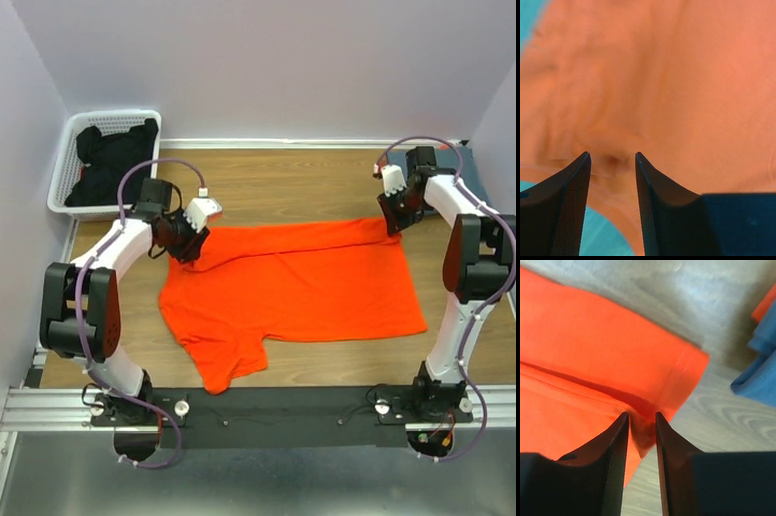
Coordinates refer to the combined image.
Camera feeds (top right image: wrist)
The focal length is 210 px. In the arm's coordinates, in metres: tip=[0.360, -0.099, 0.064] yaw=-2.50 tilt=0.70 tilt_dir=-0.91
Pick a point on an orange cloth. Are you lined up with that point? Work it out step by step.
Orange cloth: at (672, 80)
Spot straight below the gripper: (615, 138)
Gap right in the image ≈ 0.052 m
Gap up in the image ≈ 0.053 m
Image right, in the arm's axes = (cos(yaw), sin(yaw)) = (cos(-2.50), sin(-2.50)) = (-0.801, -0.598)
Image up, in the arm's axes = (-sin(yaw), cos(yaw)) = (0.598, -0.801)
Move = gap right · image right + gap up · image up = 0.052 · (-0.801, -0.598) + 0.053 · (0.598, -0.801) = (-0.010, -0.074) m
Goal = tip + move = (0.360, -0.099) + (-0.010, -0.074) = (0.350, -0.173) m
Length of the move = √((-0.010)² + (-0.074)²) = 0.075 m
Lined up (within 0.02 m)? 0.075 ≥ 0.02, so no
